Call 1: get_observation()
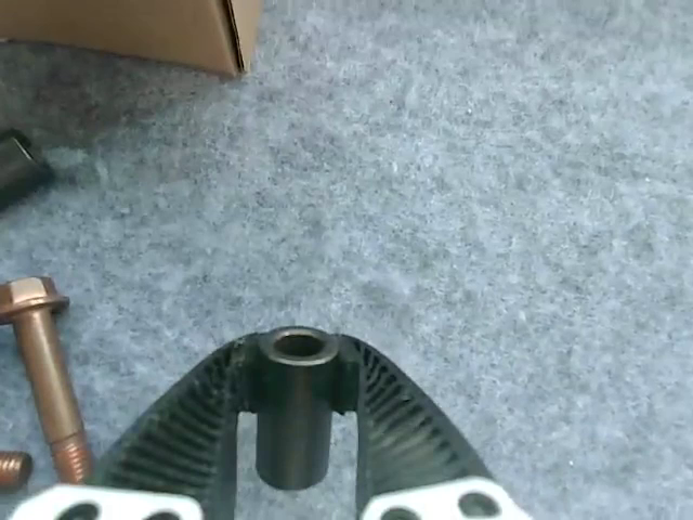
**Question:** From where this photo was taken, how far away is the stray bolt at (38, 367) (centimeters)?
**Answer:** I'd estimate 13.1 cm.

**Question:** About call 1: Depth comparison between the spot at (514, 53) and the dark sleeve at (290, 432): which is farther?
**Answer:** The more distant is the spot at (514, 53).

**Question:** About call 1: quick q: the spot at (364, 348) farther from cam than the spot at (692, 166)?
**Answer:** no

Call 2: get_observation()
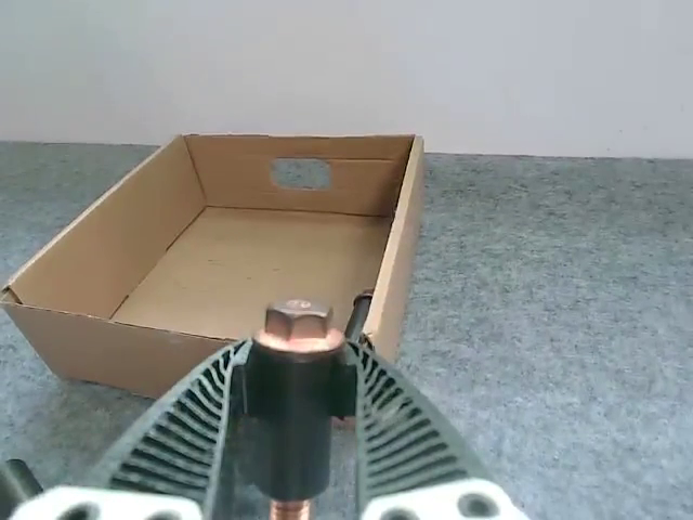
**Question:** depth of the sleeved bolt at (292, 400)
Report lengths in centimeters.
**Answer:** Roughly 10.8 cm from the viewpoint.

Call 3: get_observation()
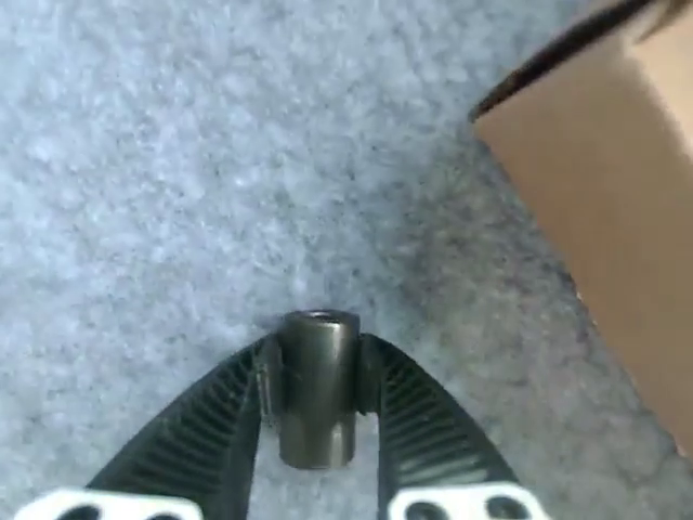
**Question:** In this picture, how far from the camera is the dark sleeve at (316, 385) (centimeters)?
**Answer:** It's about 11.7 cm away.

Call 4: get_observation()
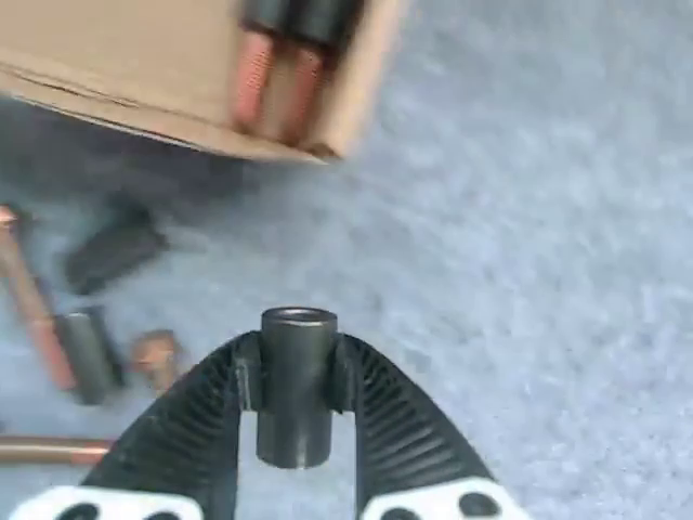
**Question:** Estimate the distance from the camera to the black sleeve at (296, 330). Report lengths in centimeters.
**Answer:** It's about 11.3 cm away.

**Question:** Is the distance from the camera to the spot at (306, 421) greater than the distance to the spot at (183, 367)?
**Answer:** no

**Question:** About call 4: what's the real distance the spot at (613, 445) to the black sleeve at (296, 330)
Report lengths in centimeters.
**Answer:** They're about 16.5 cm apart.

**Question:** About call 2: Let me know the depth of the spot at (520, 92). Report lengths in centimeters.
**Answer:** The camera is 40.1 cm from the spot at (520, 92).

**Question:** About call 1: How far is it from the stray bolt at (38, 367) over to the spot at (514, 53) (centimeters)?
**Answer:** Roughly 17.7 cm in a straight line.

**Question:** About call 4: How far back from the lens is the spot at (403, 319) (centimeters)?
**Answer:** Depth: 19.4 cm.

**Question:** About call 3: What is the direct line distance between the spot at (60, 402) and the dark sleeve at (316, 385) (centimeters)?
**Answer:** Approximately 7.9 cm.

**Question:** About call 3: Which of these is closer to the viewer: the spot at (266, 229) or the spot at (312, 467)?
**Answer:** The spot at (312, 467) is the nearer one.

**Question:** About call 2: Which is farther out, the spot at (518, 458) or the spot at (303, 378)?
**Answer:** Farther: the spot at (518, 458)

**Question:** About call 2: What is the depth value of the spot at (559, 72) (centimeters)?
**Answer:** That's 38.5 cm.

